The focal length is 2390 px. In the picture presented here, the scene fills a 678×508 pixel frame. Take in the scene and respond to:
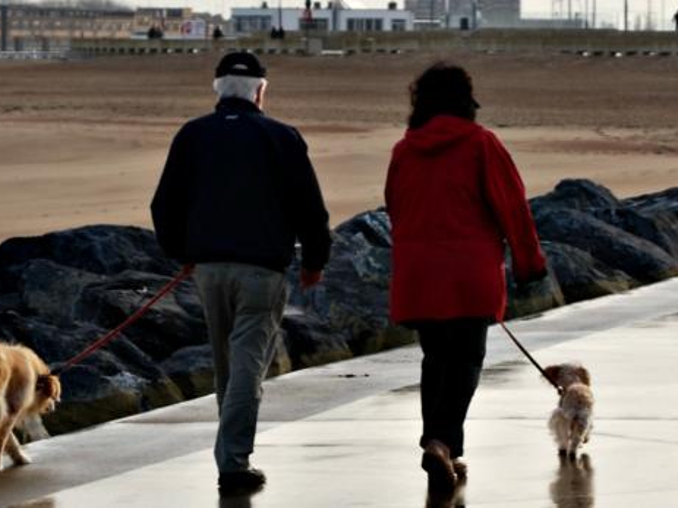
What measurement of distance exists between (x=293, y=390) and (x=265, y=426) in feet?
4.15

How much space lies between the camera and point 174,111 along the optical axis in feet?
235

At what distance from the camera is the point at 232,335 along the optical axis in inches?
355

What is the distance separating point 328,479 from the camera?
356 inches

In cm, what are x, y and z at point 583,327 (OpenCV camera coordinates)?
(149, 45, 1455)

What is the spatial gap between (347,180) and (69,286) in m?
24.3

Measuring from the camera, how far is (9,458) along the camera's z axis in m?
9.65

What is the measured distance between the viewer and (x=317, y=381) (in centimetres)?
1211

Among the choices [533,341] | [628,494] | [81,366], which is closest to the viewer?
[628,494]

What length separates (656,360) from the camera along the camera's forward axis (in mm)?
12645

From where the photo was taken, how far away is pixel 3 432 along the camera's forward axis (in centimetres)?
935

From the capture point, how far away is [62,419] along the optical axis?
1075 cm

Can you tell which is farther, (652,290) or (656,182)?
(656,182)

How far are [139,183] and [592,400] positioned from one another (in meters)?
29.0

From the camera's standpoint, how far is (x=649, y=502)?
849 cm

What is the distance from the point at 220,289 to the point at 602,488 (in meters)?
1.61

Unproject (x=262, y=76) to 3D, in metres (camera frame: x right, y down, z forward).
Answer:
(-0.29, -0.67, 9.08)

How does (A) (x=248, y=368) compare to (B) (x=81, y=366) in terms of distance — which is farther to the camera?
(B) (x=81, y=366)

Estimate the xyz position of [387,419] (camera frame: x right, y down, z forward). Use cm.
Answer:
(21, 74, 1063)

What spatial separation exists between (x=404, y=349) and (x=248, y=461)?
15.6 feet

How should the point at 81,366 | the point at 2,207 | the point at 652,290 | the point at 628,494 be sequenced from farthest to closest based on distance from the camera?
the point at 2,207 > the point at 652,290 > the point at 81,366 > the point at 628,494

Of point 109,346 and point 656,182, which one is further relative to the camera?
point 656,182

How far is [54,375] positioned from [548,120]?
5504cm
